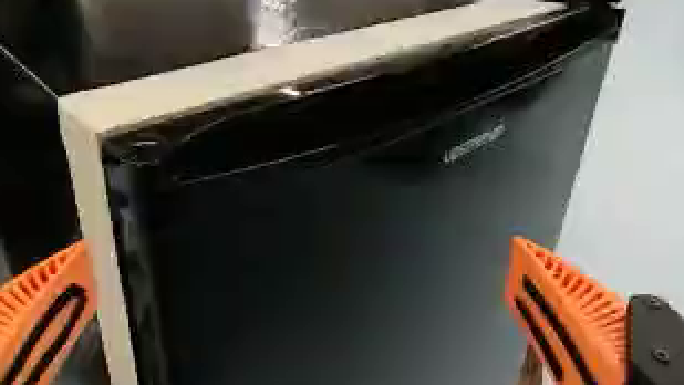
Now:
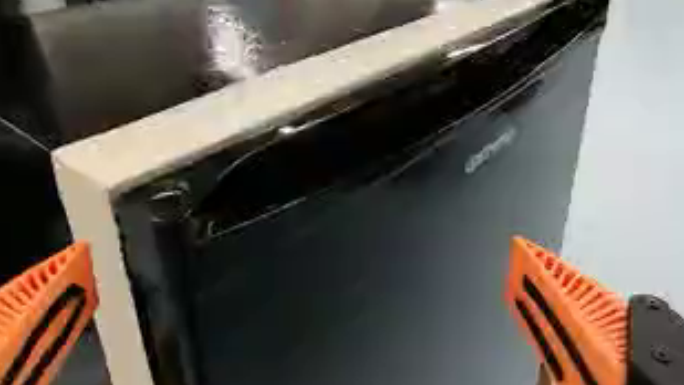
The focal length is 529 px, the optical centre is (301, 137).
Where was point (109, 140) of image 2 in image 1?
[107, 93]
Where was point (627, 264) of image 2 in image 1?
[640, 284]
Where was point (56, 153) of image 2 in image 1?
[61, 100]
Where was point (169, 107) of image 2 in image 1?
[168, 70]
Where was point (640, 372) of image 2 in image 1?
on the gripper
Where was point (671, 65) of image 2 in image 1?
out of view
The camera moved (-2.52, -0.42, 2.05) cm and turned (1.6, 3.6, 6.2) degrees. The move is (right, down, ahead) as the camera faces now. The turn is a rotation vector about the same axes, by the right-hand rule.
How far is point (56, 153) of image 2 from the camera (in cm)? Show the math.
Match in image 1: (61, 100)
Lens distortion: small
Without the rotation = (61, 100) rotated by (-1.6, -3.6, -6.2) degrees = (18, 143)
Shift in x = 18 − 56 = -38 px
Pixels from centre = 18 − 301 = -283 px
Depth = (focal length × move right − pixels from centre × move ahead) / shift = (529 × (-2.52) − (-283) × 2.05) / (-38) = (-1333.08 − (-580.15)) / (-38) = -752.93 / (-38) = 19.8 cm
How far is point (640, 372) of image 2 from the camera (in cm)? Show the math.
Match in image 1: it moves with the camera, so can't triangulate
Estimated depth ≈ 11.6 cm
